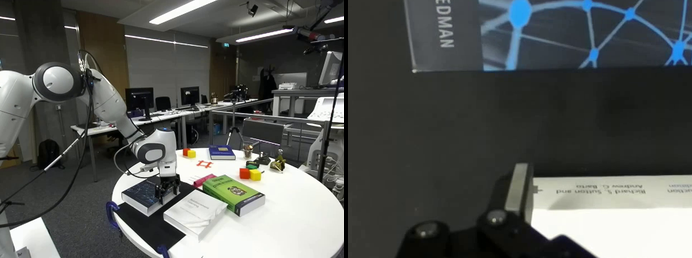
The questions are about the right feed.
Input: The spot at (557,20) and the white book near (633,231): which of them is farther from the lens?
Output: white book near (633,231)
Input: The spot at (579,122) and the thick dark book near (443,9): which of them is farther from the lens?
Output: spot at (579,122)
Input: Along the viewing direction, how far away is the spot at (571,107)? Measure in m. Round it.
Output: 0.21
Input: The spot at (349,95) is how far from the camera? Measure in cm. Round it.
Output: 22
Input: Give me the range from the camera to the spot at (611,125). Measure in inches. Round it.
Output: 8
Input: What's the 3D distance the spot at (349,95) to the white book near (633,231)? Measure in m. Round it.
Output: 0.17
